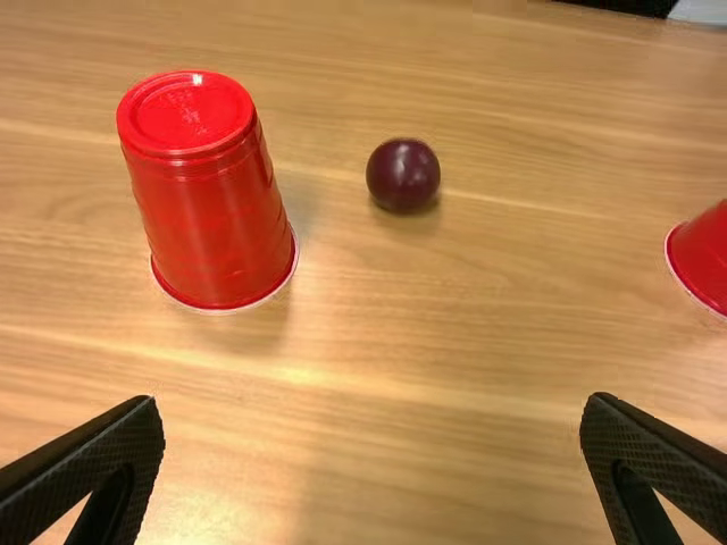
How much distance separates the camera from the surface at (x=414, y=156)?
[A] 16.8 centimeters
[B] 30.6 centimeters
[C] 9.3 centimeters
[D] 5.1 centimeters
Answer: [B]
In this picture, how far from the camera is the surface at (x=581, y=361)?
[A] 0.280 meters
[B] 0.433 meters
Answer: [A]
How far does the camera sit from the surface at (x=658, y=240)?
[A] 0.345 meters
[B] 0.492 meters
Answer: [A]
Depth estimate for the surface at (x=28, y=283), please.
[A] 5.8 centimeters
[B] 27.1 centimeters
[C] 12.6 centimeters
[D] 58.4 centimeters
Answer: [B]
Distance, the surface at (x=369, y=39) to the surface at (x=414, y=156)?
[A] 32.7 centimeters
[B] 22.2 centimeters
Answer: [B]
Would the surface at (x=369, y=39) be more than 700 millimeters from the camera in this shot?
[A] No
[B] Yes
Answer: [A]
